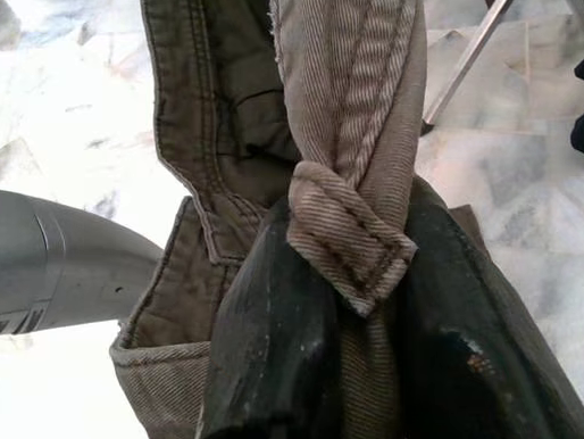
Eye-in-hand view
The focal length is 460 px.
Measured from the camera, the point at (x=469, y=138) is 97.6 cm away.
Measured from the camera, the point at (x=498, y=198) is 88.6 cm away.
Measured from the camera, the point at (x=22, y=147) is 128.1 cm away.
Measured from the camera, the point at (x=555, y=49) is 104.3 cm away.
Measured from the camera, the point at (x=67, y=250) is 30.2 cm away.
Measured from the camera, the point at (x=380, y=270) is 6.1 cm away.
